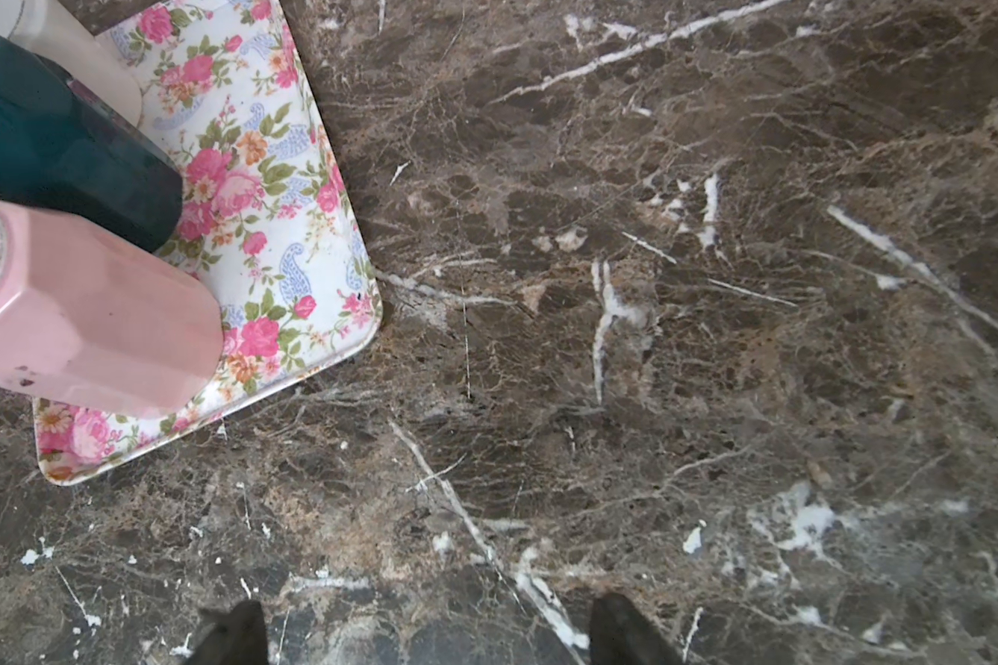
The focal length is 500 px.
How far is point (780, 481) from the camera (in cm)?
22.1
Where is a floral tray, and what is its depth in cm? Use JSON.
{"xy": [270, 240], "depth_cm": 30.3}
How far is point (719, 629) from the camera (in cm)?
21.1
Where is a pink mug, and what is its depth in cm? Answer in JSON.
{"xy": [86, 325], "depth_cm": 21.5}
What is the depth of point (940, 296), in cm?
22.7
